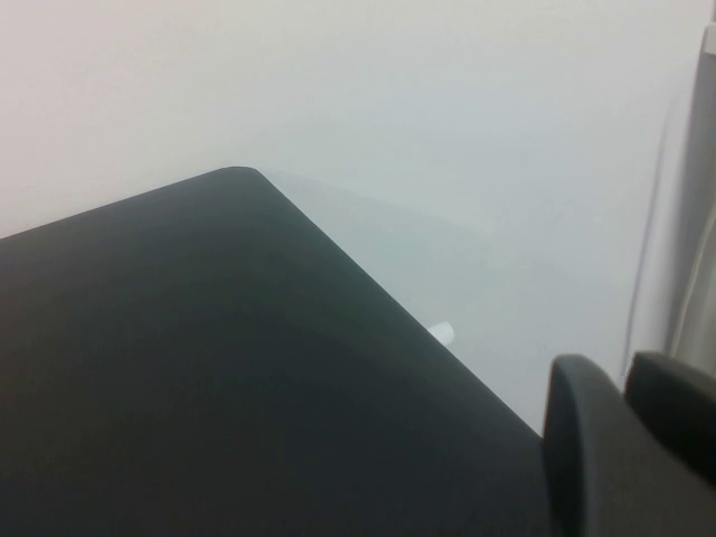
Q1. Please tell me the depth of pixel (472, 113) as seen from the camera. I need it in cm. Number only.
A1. 64.2

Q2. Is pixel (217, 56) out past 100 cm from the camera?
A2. No.

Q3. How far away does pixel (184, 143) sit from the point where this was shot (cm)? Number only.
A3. 54.1

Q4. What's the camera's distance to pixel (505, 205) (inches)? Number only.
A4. 28.1

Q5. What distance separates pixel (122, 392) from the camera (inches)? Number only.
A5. 14.5

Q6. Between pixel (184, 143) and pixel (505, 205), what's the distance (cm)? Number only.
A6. 34.6

